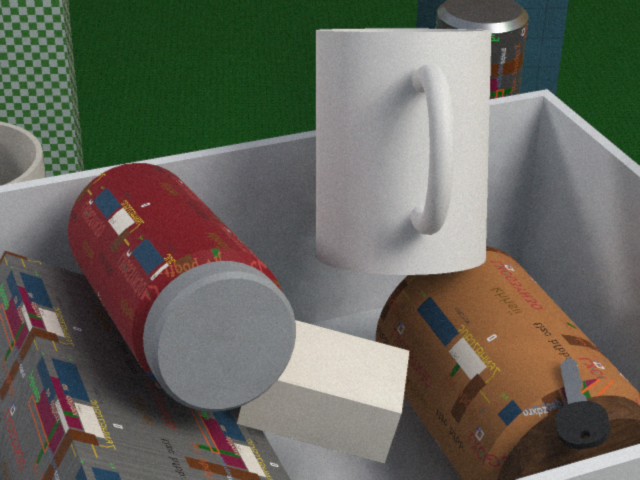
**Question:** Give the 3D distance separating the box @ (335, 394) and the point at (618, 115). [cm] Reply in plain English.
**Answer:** It comes to 255.8 centimetres.

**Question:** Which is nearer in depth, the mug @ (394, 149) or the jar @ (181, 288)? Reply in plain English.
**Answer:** The closer one is the jar.

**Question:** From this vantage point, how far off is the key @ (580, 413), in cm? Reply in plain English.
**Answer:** 51.2 centimetres, roughly.

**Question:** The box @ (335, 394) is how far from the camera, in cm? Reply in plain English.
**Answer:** That's 50.8 centimetres.

